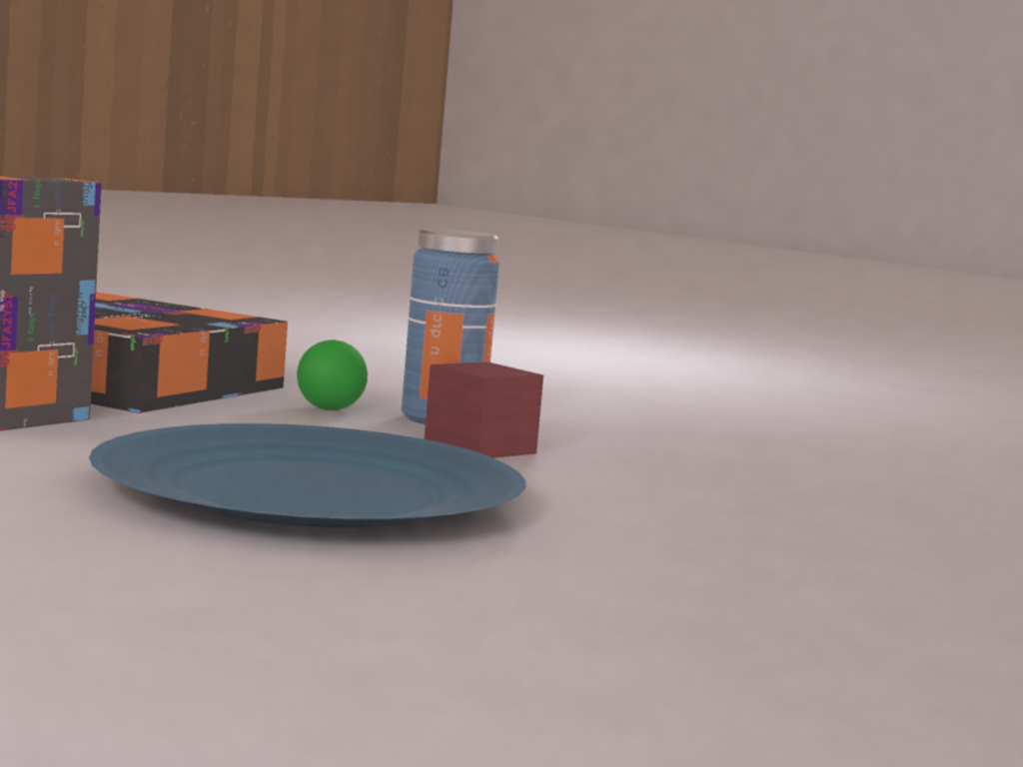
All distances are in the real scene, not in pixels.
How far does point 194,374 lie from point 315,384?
0.310 feet

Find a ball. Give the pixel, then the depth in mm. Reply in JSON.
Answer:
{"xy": [332, 375], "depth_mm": 1256}

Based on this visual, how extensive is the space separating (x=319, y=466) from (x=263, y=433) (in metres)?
0.060

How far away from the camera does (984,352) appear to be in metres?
2.176

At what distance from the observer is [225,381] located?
1.294 meters

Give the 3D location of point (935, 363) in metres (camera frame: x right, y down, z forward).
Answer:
(0.526, -0.025, 1.995)

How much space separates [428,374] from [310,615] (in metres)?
0.516

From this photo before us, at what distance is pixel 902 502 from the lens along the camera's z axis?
3.695 ft

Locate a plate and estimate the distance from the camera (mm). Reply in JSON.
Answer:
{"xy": [307, 473], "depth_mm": 1029}

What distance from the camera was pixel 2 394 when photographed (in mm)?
1091

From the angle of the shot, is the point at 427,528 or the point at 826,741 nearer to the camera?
the point at 826,741

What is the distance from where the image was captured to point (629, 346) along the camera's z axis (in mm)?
1888

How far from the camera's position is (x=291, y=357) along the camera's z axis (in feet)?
5.111

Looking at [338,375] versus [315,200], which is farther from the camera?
[315,200]

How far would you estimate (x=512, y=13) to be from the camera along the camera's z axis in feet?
16.221

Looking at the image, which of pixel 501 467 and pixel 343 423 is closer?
pixel 501 467

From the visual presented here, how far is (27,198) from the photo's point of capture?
3.551 feet

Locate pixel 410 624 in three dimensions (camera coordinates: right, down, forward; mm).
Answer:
(-47, 112, 748)

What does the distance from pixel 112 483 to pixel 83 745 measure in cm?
41.4
